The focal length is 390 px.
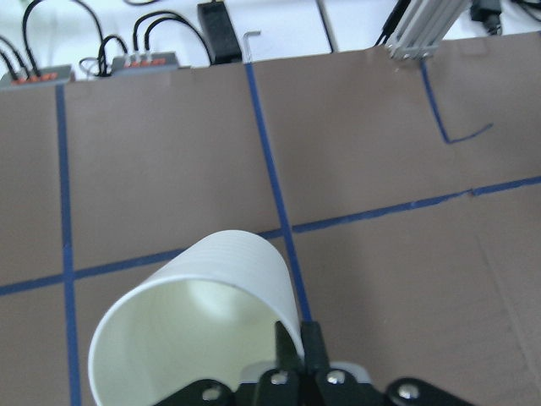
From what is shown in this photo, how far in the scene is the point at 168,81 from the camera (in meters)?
0.512

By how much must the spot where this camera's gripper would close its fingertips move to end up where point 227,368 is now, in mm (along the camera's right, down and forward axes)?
(-35, 25, 38)

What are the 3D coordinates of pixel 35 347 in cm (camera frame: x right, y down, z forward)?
(-23.5, 14.1, 38.7)

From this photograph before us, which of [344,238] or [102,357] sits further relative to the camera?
[344,238]

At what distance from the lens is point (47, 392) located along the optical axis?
37.5 cm

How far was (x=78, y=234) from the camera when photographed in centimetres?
43.1

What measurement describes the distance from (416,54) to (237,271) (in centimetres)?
52.7

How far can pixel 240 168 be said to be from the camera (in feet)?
1.586

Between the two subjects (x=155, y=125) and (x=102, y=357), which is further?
(x=155, y=125)

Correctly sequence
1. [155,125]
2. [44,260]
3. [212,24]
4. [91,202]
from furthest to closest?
1. [212,24]
2. [155,125]
3. [91,202]
4. [44,260]

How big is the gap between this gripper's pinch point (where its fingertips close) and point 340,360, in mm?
286

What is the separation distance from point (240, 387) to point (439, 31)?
55.5 centimetres

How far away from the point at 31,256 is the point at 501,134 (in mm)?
616

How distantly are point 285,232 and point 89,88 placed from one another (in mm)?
306

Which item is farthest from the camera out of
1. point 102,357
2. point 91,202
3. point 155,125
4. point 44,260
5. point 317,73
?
point 317,73

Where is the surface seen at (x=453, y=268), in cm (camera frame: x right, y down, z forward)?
(21.8, 7.7, 47.3)

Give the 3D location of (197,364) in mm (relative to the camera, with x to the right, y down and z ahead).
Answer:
(-37, 78, 191)

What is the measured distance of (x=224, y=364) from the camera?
0.653 feet

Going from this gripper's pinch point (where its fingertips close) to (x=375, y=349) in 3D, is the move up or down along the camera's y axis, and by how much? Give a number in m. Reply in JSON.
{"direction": "down", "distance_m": 0.101}

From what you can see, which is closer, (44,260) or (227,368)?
(227,368)

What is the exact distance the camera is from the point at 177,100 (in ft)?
1.656

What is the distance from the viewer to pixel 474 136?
21.51 inches

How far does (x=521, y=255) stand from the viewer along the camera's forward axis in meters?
0.491

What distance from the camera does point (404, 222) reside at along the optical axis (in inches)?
19.14

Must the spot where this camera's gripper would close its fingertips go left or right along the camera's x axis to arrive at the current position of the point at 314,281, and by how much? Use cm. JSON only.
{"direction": "right", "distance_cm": 3.6}

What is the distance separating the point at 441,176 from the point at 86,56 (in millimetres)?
527

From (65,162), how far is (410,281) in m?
0.427
